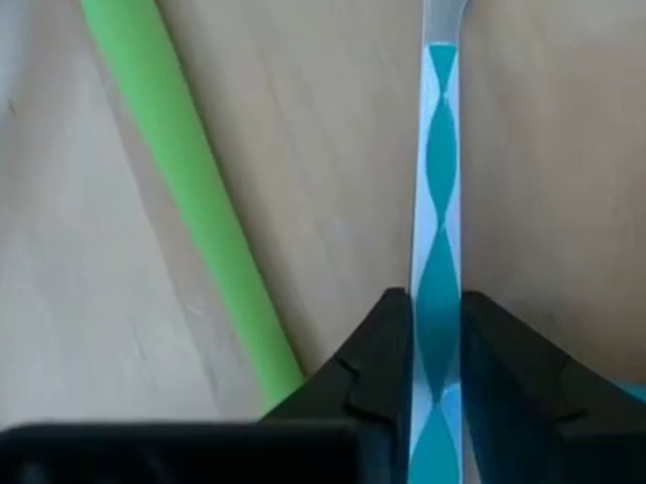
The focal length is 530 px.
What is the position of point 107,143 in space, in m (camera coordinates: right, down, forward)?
(-0.053, -0.025, 0.137)

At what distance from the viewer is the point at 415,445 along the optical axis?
0.095 meters

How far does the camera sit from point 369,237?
10.8 centimetres

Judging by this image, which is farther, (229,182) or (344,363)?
(229,182)

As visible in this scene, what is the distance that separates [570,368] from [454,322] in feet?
0.094

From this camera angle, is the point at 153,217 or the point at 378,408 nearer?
the point at 378,408

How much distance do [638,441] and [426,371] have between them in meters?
0.055

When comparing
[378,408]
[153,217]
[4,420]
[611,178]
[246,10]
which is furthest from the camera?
[4,420]

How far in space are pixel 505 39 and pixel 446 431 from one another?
0.072 meters

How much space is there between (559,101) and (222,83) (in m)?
0.071

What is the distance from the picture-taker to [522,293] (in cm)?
9.5

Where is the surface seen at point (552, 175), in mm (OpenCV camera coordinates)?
(41, -12, 89)

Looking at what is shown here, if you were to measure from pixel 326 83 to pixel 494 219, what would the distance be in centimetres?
4.3

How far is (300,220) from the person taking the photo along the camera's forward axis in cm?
11.5

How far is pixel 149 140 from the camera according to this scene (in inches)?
4.82

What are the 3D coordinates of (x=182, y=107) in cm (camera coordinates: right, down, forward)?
(-3.0, -3.0, 11.9)

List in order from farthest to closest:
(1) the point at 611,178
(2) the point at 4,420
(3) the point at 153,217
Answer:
(2) the point at 4,420 > (3) the point at 153,217 > (1) the point at 611,178

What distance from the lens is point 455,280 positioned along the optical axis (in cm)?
9.6

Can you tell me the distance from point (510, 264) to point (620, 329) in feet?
0.073

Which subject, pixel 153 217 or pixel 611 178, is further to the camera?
pixel 153 217

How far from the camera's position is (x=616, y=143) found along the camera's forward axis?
8.3 centimetres

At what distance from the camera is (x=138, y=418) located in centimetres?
14.9

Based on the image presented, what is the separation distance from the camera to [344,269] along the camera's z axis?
11.2cm
